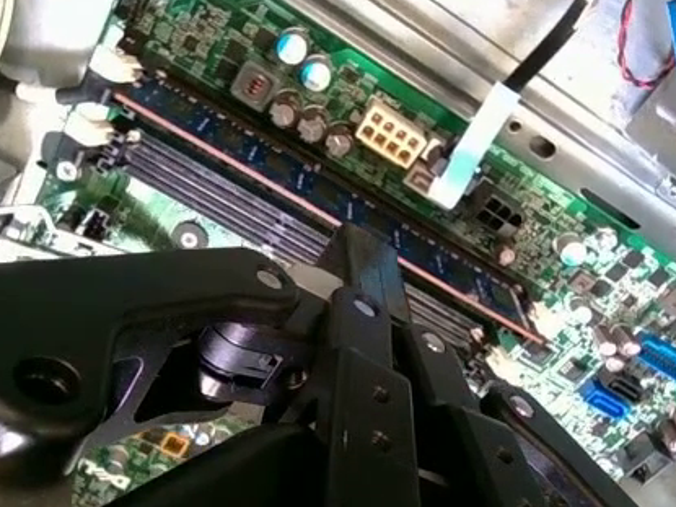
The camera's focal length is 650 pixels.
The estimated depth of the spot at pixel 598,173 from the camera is 0.212 metres.
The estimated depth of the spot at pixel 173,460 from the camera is 0.264 metres.
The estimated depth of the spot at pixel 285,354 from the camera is 0.109 metres.
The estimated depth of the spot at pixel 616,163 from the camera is 0.213 metres.
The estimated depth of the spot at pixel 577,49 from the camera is 0.200 metres.
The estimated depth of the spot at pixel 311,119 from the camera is 0.183 metres.
